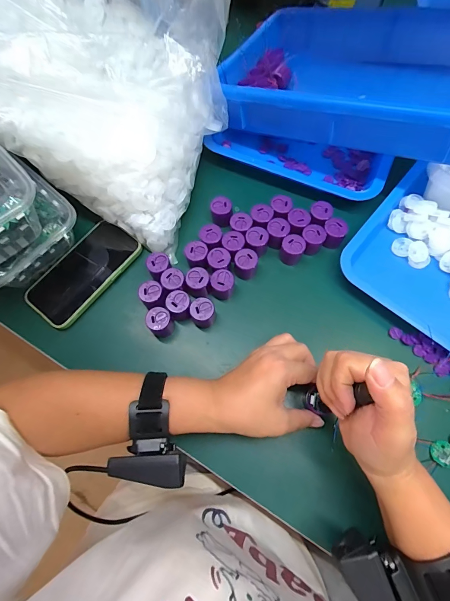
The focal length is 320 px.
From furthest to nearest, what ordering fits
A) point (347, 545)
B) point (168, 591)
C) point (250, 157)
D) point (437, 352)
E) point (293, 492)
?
point (250, 157), point (437, 352), point (293, 492), point (347, 545), point (168, 591)

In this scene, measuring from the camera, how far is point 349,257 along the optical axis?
1.257 feet

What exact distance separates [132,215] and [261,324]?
0.702 feet

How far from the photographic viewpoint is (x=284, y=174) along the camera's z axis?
0.457 m

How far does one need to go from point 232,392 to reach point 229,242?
0.613ft

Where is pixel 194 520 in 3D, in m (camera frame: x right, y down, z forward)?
(-0.029, 0.210, 0.302)

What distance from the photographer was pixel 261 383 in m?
0.296

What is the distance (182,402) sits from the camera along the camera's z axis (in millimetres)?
297

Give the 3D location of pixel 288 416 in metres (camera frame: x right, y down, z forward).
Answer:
(0.061, 0.110, 0.302)

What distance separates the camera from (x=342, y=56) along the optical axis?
488mm

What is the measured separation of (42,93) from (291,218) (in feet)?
1.020

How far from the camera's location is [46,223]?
0.389m

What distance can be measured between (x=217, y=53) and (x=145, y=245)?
0.895 feet

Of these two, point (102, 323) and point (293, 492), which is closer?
point (293, 492)

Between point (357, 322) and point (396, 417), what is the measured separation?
21.8cm

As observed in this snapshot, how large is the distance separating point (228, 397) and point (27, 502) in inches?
6.85

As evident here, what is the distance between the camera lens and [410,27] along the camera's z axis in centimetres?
45.3

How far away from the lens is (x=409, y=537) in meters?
0.226

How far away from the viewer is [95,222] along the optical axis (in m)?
0.428

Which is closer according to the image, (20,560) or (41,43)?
(20,560)

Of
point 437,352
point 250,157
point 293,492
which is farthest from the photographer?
point 250,157

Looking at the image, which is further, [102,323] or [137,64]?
[137,64]

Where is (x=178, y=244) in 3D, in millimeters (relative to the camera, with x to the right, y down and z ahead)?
(-64, -76, 429)
